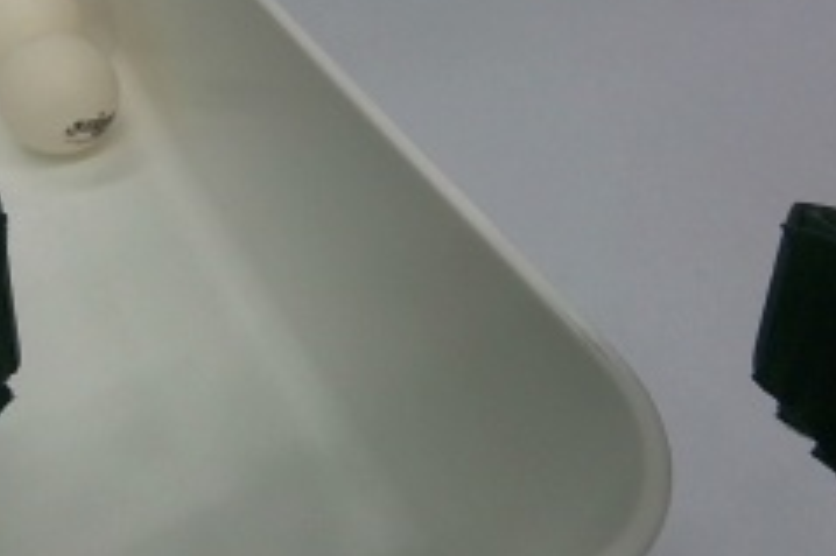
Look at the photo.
Width-wise, the cream-white ball @ (54, 75) comes in at 4.1 cm.
